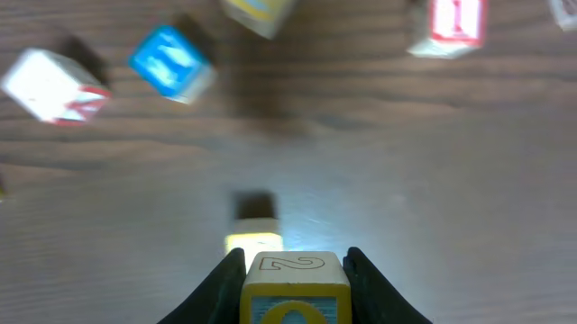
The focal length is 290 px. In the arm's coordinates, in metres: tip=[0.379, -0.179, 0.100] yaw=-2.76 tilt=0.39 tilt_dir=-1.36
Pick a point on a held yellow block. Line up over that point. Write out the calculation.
Held yellow block: pixel (295, 290)
Going straight down, the gripper lands at: (287, 266)
Gap right in the image ≈ 0.000 m
Gap up in the image ≈ 0.004 m
Image right, in the arm's axes = (cos(yaw), sin(yaw)) = (cos(-2.76), sin(-2.76)) = (-0.928, -0.372)
Image up, in the arm's axes = (-sin(yaw), cos(yaw)) = (0.372, -0.928)
Move = gap right × image right + gap up × image up = 0.000 × (-0.928, -0.372) + 0.004 × (0.372, -0.928) = (0.001, -0.004) m
Goal = tip + move = (0.379, -0.179) + (0.001, -0.004) = (0.380, -0.183) m
Length of the move = √(0.001² + (-0.004)²) = 0.004 m
Lined up already (within 0.02 m)? 0.004 < 0.02, so yes
